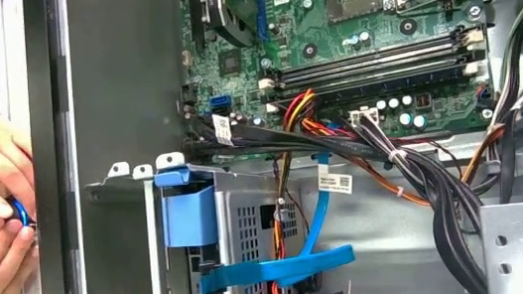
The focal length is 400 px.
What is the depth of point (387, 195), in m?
0.31
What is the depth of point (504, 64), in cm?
26.0
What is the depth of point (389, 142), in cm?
23.3
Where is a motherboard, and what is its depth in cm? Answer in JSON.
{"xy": [375, 28], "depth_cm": 29.7}
